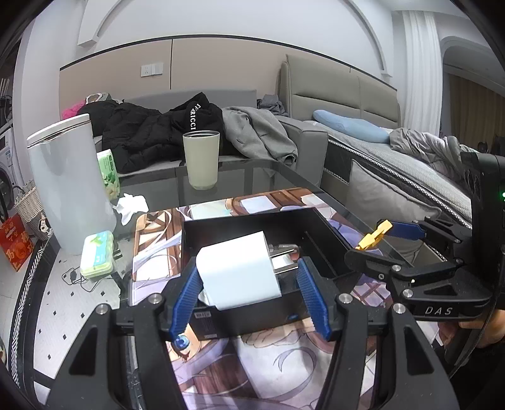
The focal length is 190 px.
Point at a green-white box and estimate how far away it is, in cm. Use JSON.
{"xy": [97, 254], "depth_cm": 19.8}
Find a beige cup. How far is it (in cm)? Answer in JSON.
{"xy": [201, 159], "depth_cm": 40.3}
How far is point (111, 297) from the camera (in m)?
0.186
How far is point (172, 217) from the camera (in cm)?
34.4
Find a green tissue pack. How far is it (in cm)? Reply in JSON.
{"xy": [109, 172], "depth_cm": 35.0}
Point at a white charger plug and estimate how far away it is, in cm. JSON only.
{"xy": [240, 274], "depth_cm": 9.9}
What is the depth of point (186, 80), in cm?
114.5
